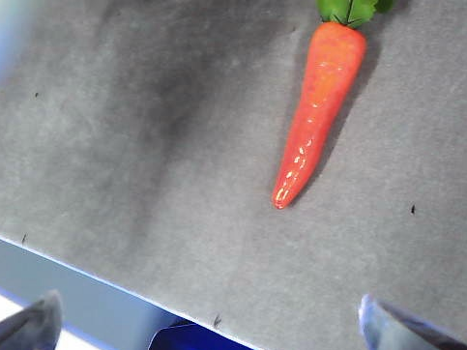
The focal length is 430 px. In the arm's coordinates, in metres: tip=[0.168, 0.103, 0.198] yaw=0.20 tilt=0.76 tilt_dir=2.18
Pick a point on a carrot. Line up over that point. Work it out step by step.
Carrot: pixel (336, 50)
Going straight down, the gripper lands at: (310, 341)
Offset right in the image ≈ 0.037 m
Offset up in the image ≈ 0.197 m
Image right, in the arm's axes = (cos(yaw), sin(yaw)) = (cos(0.20), sin(0.20)) = (0.980, 0.199)
Image up, in the arm's axes = (-sin(yaw), cos(yaw)) = (-0.199, 0.980)
Move = offset right · image right + offset up · image up = 0.037 · (0.980, 0.199) + 0.197 · (-0.199, 0.980) = (-0.003, 0.200) m
Target = tip + move = (0.168, 0.103) + (-0.003, 0.200) = (0.165, 0.303) m
Length of the move = √((-0.003)² + 0.200²) = 0.200 m
Lined up before moving (within 0.02 m)? 0.200 ≥ 0.02, so no
